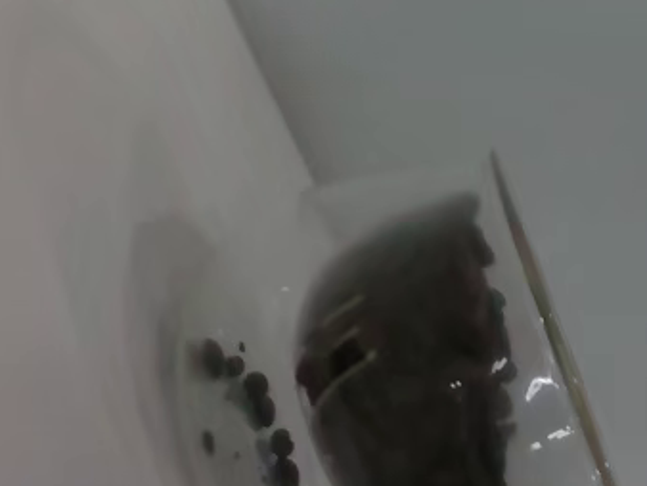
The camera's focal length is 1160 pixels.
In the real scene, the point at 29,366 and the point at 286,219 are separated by 229 mm, point to point.
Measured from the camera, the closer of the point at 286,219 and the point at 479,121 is the point at 286,219.
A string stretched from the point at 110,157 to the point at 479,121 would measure 263 mm.
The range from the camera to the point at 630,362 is 552 mm.
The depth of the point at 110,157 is 249 mm.
